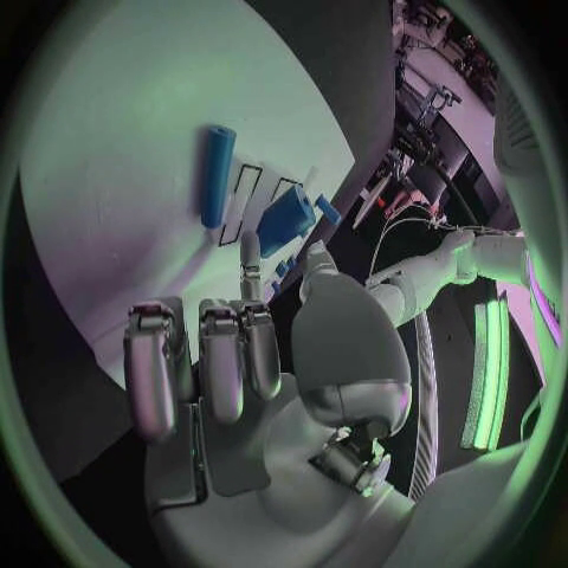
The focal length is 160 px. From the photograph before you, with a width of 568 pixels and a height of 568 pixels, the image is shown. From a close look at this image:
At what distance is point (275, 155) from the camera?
0.12 meters

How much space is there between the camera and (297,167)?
148mm

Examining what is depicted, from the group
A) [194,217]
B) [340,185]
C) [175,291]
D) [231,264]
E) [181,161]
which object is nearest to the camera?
[181,161]

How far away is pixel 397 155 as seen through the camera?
84.5 cm

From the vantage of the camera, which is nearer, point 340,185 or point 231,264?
point 231,264

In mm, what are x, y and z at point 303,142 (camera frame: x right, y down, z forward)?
(22, -107, 128)

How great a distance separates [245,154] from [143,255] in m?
0.09

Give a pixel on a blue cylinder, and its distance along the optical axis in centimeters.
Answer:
(217, 176), 7.6 centimeters

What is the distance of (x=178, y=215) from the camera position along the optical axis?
3.41 inches

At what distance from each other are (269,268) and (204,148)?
207 millimetres

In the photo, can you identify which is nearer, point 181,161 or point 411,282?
point 181,161

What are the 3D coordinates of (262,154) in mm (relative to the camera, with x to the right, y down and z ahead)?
(-14, -78, 106)

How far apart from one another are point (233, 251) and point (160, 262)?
8.0 cm

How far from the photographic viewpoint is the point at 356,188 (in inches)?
17.15

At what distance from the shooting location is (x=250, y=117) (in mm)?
78

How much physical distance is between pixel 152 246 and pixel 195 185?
0.04m

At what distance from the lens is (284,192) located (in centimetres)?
13.4

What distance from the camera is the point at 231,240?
130 millimetres
